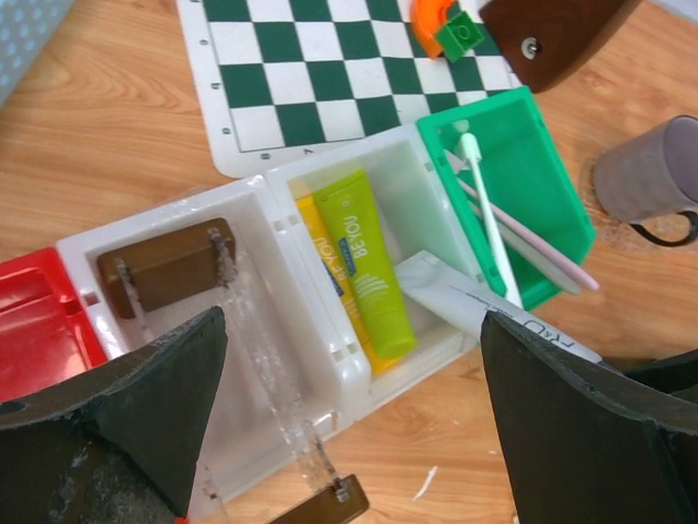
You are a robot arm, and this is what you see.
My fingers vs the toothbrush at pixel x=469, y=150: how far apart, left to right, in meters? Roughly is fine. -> Should be 0.10 m right.
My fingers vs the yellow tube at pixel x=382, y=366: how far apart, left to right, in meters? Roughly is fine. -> Should be 0.02 m right.
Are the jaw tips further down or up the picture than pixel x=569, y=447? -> In the picture, the jaw tips appear further up.
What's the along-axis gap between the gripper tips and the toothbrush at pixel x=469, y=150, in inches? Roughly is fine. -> It's 10 in.
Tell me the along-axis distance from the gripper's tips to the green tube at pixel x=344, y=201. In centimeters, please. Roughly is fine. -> 19 cm.
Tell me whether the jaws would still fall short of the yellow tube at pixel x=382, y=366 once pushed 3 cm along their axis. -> yes
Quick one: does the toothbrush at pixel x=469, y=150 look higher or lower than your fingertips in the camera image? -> The toothbrush at pixel x=469, y=150 is higher in the camera image.
